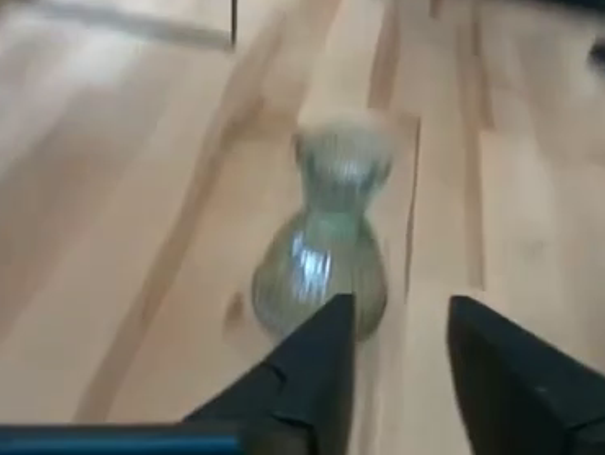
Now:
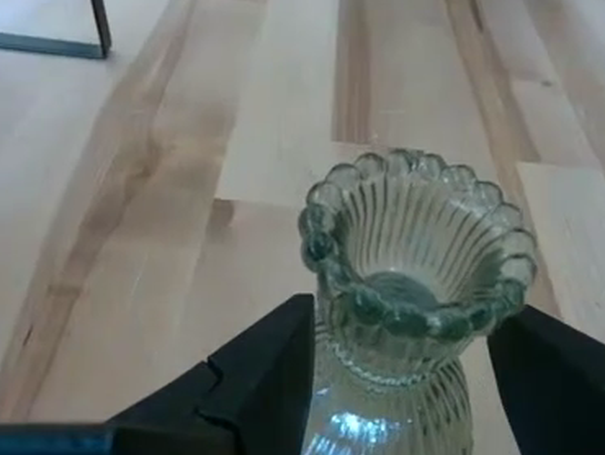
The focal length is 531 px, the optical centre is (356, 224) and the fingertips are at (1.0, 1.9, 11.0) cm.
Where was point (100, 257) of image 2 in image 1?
[229, 158]
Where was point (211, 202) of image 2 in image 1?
[291, 135]
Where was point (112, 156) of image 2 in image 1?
[235, 106]
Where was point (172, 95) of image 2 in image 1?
[271, 73]
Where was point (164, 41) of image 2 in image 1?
[266, 43]
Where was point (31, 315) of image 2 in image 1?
[189, 200]
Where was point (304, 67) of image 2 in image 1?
[353, 64]
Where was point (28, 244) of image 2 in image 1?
[190, 151]
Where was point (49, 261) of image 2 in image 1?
[202, 160]
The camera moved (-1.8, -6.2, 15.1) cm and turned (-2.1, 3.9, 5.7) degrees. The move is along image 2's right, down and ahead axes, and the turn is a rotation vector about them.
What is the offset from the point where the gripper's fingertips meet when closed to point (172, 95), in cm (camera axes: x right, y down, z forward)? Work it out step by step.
Same point in image 1: (271, 73)
Lens distortion: small
With the camera's turn undone = (271, 73) rotated by (2.1, -3.9, -5.7) degrees = (216, 61)
Parallax in x = 216 - 172 = 44 px
Pixels from centre = 216 - 356 = -140 px
Depth = (focal length * move right - pixels from centre * move ahead) / parallax = (531 * (-1.8) - (-140) * 15.1) / 44 = (-955.8 - (-2114)) / 44 = 1158.2 / 44 = 26.3 cm
Right of the camera = (x - centre x) * depth / focal length = (172 - 356) * 26.3 / 531 = -9.1 cm
Down from the camera = (y - centre y) * depth / focal length = (95 - 224) * 26.3 / 531 = -6.4 cm
Offset = (right, down, depth) - fingertips = (-9.1, -6.4, 26.3) - (1.0, 1.9, 11.0) = (-10.1, -8.3, 15.3) cm
Would the fingertips close on that exact spot? no
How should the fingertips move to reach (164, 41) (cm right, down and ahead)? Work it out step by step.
Same point in image 1: (266, 43)
Lens distortion: small
With the camera's turn undone = (266, 43) rotated by (2.1, -3.9, -5.7) degrees = (208, 30)
Parallax in x = 208 - 164 = 44 px
Pixels from centre = 208 - 356 = -148 px
Depth = (focal length * move right - pixels from centre * move ahead) / parallax = (531 * (-1.8) - (-148) * 15.1) / 44 = (-955.8 - (-2234.8)) / 44 = 1279 / 44 = 29.1 cm
Right of the camera = (x - centre x) * depth / focal length = (164 - 356) * 29.1 / 531 = -10.5 cm
Down from the camera = (y - centre y) * depth / focal length = (41 - 224) * 29.1 / 531 = -10.0 cm
Offset = (right, down, depth) - fingertips = (-10.5, -10.0, 29.1) - (1.0, 1.9, 11.0) = (-11.5, -11.9, 18.1) cm
Would the fingertips close on that exact spot? no
